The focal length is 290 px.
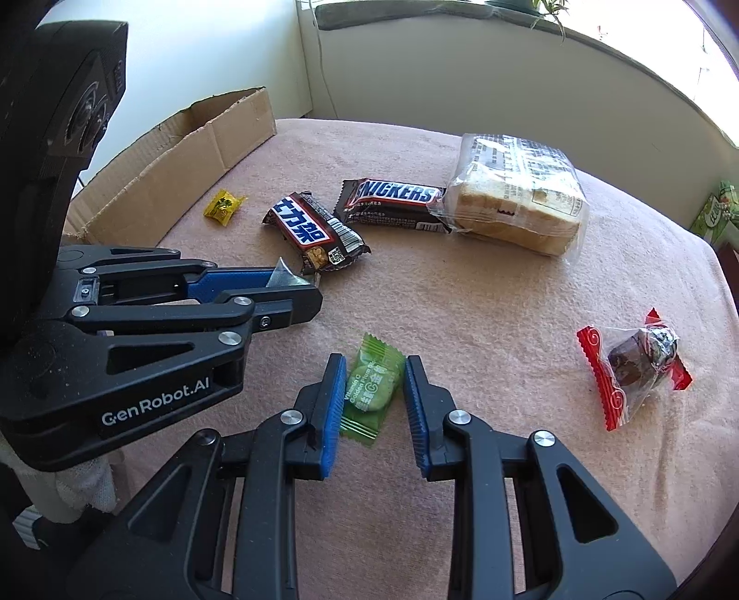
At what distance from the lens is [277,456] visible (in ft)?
0.20

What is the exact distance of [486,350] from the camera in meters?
0.13

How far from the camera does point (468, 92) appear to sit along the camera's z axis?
19.49 inches

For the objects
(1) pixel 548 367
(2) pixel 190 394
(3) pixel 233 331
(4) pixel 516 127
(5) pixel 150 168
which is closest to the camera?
(2) pixel 190 394

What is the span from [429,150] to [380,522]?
27.9 cm

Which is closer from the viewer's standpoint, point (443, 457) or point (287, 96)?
point (443, 457)

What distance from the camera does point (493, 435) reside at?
6.7cm

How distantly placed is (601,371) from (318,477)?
13.2cm

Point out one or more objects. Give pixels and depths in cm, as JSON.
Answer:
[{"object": "green-wrapped candy", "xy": [373, 386], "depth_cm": 11.7}]

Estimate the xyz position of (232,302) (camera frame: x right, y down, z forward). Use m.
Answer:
(-0.050, 0.004, 0.095)

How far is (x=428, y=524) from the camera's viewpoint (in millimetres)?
83

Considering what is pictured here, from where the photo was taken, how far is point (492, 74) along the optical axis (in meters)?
0.44

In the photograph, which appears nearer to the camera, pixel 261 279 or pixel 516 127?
pixel 261 279

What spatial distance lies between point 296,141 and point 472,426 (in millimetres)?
301

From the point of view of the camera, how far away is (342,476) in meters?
0.10

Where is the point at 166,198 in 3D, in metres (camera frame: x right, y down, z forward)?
(-0.170, -0.078, 0.183)

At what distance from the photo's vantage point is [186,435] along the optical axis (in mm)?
107

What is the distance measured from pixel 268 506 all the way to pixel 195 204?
0.26 metres
